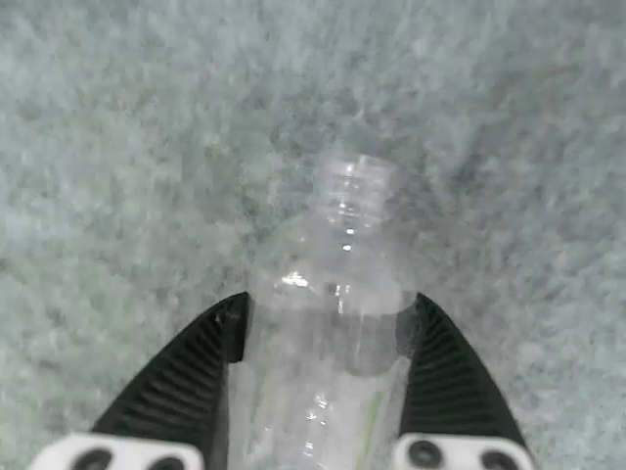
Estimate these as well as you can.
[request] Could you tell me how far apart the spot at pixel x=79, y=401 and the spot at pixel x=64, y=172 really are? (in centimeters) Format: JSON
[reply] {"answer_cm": 7.7}
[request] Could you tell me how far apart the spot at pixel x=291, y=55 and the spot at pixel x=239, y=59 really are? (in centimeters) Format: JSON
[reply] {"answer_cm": 1.4}
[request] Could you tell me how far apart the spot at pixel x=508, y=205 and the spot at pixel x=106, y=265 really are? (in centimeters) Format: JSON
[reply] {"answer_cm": 12.1}
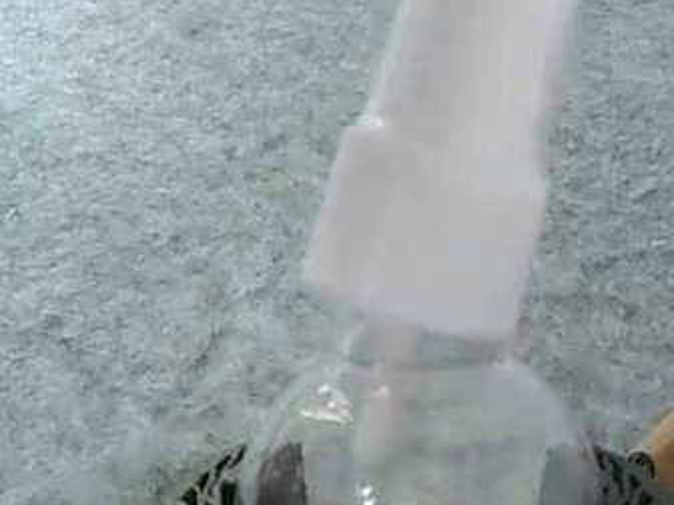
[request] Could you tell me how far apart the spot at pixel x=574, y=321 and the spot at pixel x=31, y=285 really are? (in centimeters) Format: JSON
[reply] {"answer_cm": 17.4}
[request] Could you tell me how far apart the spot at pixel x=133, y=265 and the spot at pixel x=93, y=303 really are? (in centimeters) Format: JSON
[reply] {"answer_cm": 1.9}
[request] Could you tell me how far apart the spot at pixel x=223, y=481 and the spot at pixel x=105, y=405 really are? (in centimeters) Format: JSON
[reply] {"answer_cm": 16.2}
